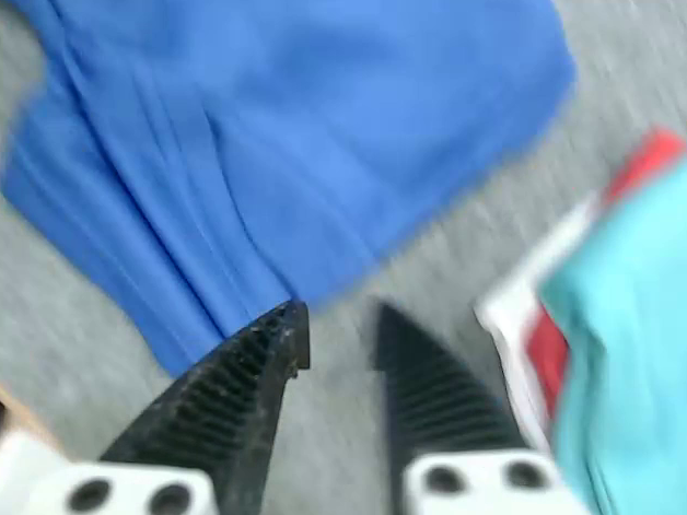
* **distance camera to the spot at pixel (358, 276) (millimetres):** 220
* **closest between the spot at pixel (375, 261) and the spot at pixel (14, 145):** spot at pixel (14, 145)
* **the spot at pixel (63, 260) z-depth (millimetres):** 175
